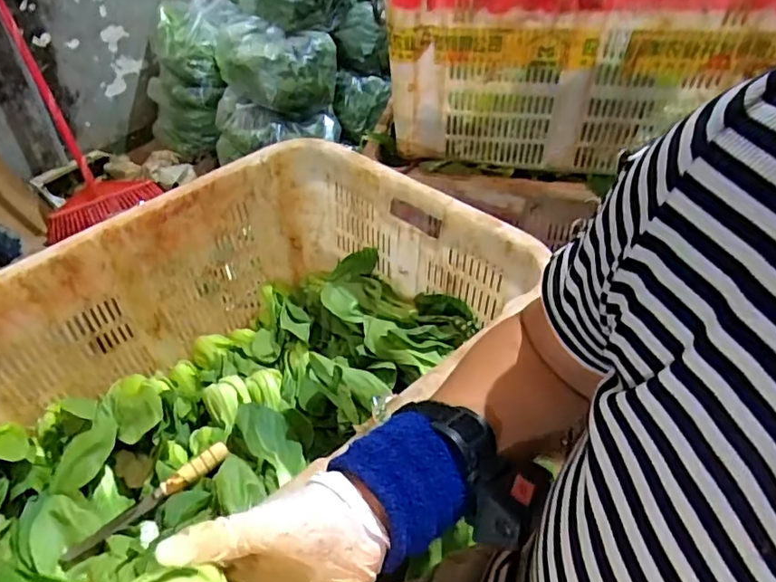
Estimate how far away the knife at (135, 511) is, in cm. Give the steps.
Edge pixels: (61, 563), (227, 447)
Real size across the view ≈ 23.1 cm
Size in the image = √((227 − 61)² + (563 − 447)²) = 203 px
Focal length ≈ 540 px
Distance = focal length × real size / size in the image = 540 × 23.1 / 203 = 61.4 cm
